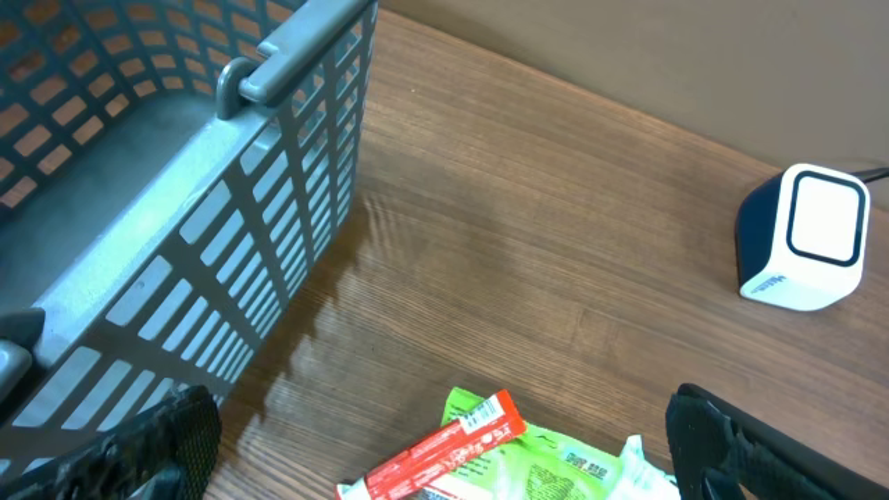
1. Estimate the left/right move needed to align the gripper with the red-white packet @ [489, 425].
3.3 cm to the right
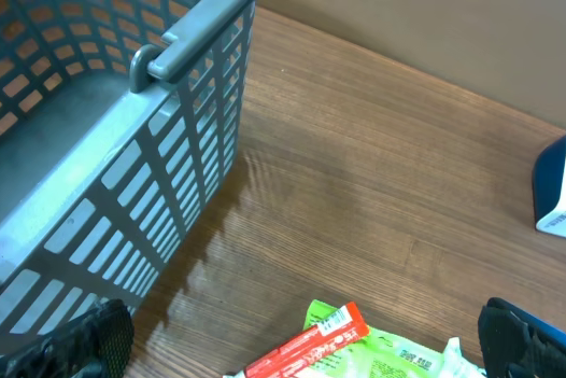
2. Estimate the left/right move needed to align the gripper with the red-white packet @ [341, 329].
3.3 cm to the right
